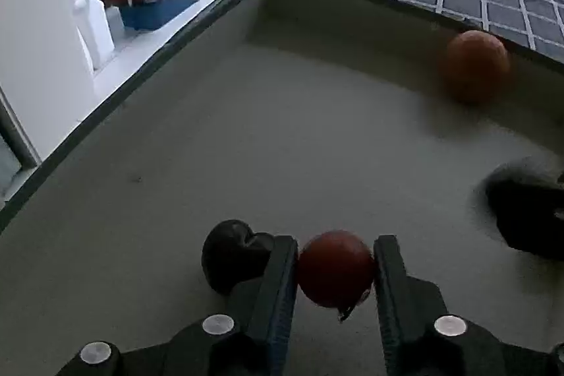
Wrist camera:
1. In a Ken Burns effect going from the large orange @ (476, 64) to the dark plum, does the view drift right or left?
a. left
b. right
a
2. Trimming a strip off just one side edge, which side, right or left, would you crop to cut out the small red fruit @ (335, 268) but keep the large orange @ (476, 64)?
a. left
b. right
a
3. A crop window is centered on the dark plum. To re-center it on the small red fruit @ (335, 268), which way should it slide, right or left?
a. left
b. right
b
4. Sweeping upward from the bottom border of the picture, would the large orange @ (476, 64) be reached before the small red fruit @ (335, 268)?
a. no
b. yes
a
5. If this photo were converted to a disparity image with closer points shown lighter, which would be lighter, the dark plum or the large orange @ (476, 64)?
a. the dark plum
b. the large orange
a
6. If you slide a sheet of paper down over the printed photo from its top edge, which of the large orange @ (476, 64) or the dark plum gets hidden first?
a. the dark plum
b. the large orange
b
